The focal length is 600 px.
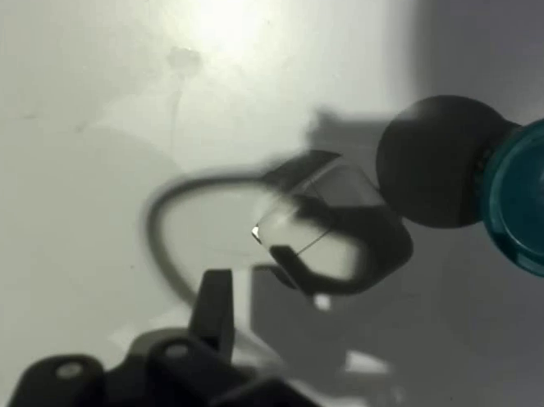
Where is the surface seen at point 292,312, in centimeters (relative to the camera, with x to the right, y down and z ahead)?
(0.9, 4.6, 25.3)

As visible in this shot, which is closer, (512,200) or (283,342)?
(512,200)

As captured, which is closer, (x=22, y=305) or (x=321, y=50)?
(x=321, y=50)

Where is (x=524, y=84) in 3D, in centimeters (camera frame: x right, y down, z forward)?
(9.5, -4.5, 22.6)

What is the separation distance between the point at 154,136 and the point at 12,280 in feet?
0.294

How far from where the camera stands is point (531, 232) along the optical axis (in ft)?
0.612

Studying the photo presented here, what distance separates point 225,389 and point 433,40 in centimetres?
17.2

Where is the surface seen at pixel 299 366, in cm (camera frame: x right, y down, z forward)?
(1.2, 7.0, 25.7)

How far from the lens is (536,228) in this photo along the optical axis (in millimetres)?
186

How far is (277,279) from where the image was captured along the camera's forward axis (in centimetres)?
25.0

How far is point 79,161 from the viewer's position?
24.8 cm

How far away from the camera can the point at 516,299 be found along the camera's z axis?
0.243m

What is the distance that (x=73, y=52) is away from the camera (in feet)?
0.785

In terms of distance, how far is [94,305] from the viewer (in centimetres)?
25.9

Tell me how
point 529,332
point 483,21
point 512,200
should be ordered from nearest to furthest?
point 512,200 < point 483,21 < point 529,332

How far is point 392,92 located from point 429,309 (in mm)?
90

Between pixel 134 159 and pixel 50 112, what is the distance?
3.8 cm

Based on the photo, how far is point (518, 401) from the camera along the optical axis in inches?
9.90

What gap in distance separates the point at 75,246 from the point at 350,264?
11.6 cm

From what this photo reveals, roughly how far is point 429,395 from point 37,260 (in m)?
0.176

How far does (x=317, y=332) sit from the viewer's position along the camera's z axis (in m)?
0.253

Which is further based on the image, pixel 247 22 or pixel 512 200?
pixel 247 22

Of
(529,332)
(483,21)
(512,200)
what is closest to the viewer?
(512,200)
